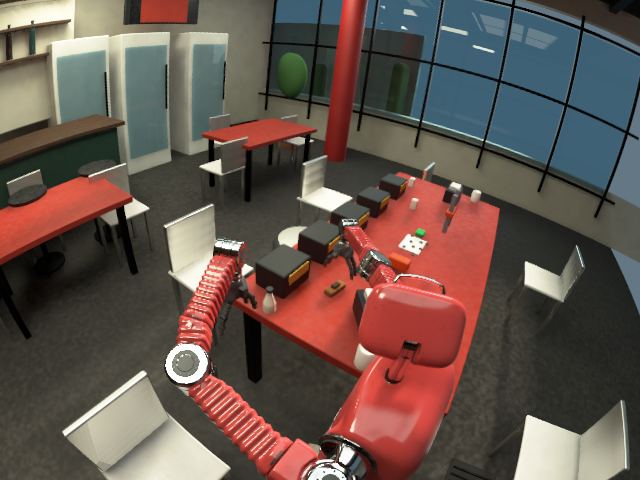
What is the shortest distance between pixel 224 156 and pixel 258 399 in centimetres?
249.4

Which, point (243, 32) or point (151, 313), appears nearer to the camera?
point (151, 313)

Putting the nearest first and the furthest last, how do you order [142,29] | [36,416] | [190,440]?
[190,440] → [36,416] → [142,29]

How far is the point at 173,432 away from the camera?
3.614ft

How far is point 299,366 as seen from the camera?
2.029 m

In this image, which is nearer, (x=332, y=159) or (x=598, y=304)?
(x=598, y=304)

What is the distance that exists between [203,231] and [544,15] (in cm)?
572.1

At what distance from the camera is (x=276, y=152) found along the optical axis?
18.697ft

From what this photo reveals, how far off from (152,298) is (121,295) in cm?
28.8

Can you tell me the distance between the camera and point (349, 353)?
1269mm

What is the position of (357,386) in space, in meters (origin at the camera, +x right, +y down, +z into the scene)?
(0.074, 0.291, 0.602)

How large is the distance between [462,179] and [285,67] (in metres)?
3.722

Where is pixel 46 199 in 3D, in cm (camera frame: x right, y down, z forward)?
(-225.0, -33.3, 201.7)

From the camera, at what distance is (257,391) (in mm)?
1824

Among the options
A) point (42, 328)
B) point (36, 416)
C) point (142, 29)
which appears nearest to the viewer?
point (36, 416)

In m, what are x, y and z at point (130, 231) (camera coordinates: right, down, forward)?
(-2.016, -0.090, 3.080)

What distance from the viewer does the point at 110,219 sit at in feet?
7.855

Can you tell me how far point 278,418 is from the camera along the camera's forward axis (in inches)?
66.34

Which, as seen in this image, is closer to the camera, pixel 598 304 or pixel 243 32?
pixel 598 304

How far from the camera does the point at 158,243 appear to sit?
2.971 meters

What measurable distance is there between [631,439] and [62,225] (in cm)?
457.9

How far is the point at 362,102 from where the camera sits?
5857mm

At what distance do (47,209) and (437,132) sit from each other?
5.673 m
